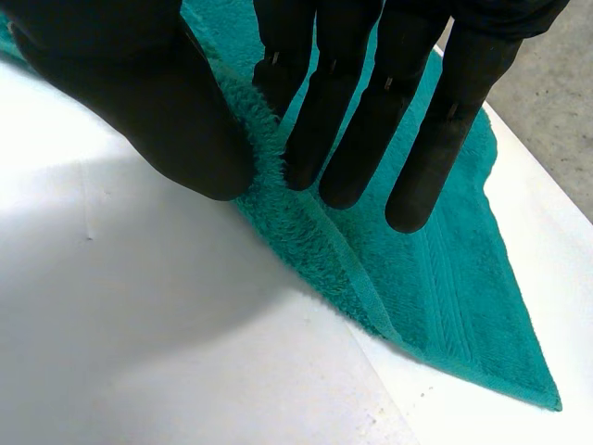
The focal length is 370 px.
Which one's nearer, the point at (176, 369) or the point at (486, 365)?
That would be the point at (176, 369).
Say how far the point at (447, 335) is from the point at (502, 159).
Close to 33.1 centimetres.
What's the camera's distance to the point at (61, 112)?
Approximately 14.3 centimetres.
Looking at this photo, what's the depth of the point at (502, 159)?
I'd estimate 43.1 centimetres.
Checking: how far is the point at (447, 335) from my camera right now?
That's 17.9 centimetres.
